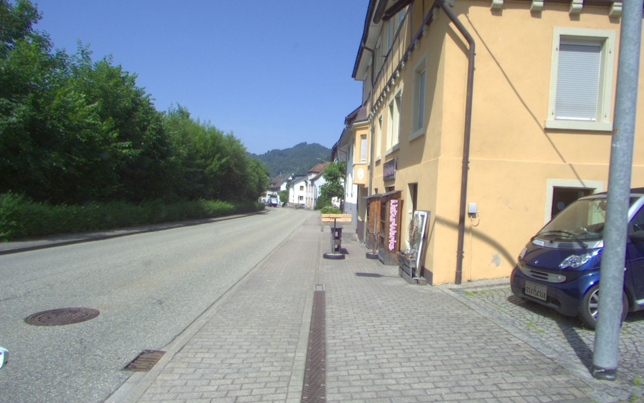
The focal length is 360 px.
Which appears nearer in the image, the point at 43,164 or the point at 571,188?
the point at 571,188

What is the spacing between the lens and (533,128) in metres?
6.75

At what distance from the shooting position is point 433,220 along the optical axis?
6.97 metres

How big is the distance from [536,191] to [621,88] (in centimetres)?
427

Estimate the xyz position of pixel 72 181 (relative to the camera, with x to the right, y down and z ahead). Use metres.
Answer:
(-12.34, -0.91, 18.10)

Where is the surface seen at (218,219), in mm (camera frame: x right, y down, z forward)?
(-8839, 1504, 30952)

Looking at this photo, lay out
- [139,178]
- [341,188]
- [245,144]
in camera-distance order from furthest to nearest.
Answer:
[245,144], [341,188], [139,178]

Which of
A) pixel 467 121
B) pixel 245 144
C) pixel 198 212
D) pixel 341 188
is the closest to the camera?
pixel 467 121

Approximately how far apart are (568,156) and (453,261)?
2904 mm

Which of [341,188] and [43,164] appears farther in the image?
[341,188]

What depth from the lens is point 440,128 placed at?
6944 mm

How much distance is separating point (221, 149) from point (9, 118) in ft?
88.0

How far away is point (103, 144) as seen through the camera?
56.2ft

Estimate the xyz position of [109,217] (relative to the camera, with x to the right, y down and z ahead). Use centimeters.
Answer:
(-992, 72, 1704)

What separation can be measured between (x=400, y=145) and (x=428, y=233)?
4006mm

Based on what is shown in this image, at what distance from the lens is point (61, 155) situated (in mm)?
14763

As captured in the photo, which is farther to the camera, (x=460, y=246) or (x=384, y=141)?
(x=384, y=141)

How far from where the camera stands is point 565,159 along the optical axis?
6778mm

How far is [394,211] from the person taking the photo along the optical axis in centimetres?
940

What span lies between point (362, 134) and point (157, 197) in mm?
17254

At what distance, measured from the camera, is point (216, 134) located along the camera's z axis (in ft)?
134

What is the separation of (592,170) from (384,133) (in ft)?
24.6

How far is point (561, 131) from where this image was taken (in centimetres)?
673
